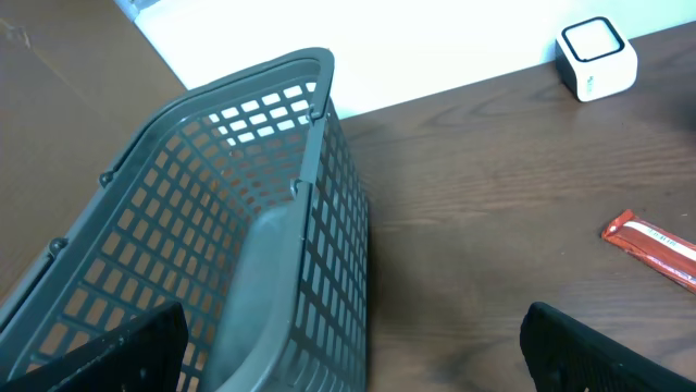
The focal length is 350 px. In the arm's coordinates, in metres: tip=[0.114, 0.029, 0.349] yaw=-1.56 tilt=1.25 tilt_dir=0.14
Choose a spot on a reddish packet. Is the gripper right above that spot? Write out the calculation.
Reddish packet: at (656, 246)
Spot straight below the gripper: below the image
Gap right in the image ~ 0.240 m
Gap up in the image ~ 0.188 m
Image right, in the arm's axes = (cos(yaw), sin(yaw)) = (cos(-1.56), sin(-1.56)) = (0.011, -1.000)
Image up, in the arm's axes = (-sin(yaw), cos(yaw)) = (1.000, 0.011)
Move = gap right * image right + gap up * image up = 0.240 * (0.011, -1.000) + 0.188 * (1.000, 0.011) = (0.191, -0.238) m
Goal = tip + move = (0.114, 0.029) + (0.191, -0.238) = (0.305, -0.209) m
Distance to move = sqrt(0.191**2 + (-0.238)**2) = 0.305 m
Lined up (within 0.02 m)? 0.305 >= 0.02, so no
